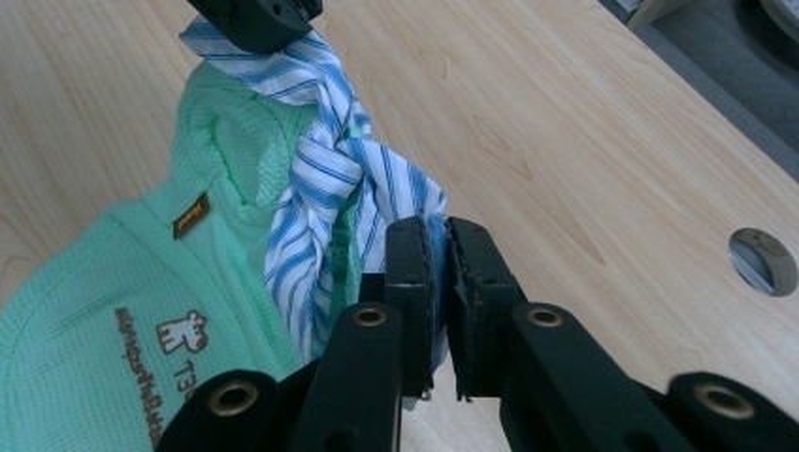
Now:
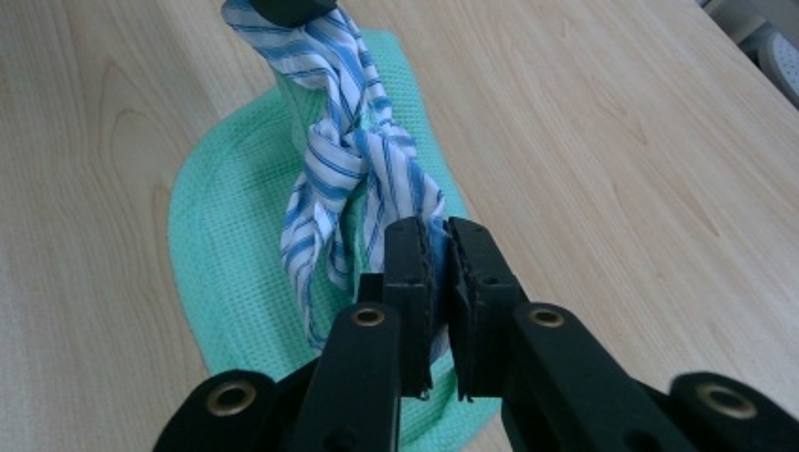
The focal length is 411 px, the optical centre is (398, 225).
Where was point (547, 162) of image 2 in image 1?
hidden
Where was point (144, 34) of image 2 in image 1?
[27, 178]
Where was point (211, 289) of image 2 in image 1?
[90, 413]
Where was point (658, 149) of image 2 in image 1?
[543, 181]
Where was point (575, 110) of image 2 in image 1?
[453, 158]
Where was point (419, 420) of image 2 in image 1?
out of view
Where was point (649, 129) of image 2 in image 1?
[534, 160]
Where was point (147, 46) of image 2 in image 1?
[31, 188]
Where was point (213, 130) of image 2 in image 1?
[91, 260]
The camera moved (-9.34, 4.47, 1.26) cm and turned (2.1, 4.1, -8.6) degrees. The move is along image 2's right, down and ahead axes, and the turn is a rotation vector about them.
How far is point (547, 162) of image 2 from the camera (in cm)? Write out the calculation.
Match in image 1: hidden, so can't triangulate
Depth ≈ 24.0 cm
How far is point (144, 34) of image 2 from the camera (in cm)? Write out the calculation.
Match in image 1: (27, 178)
Lens distortion: small
With the camera's turn undone = (27, 178) rotated by (-2.1, -4.1, 8.6) degrees = (-16, 130)
Parallax in x = -16 - 144 = -160 px
Pixels from centre = -16 - 398 = -414 px
Depth = (focal length · move right - pixels from centre · move ahead) / parallax = (411 · (-9.34) - (-414) · 1.26) / (-160) = (-3838.74 - (-521.64)) / (-160) = -3317.1 / (-160) = 20.7 cm
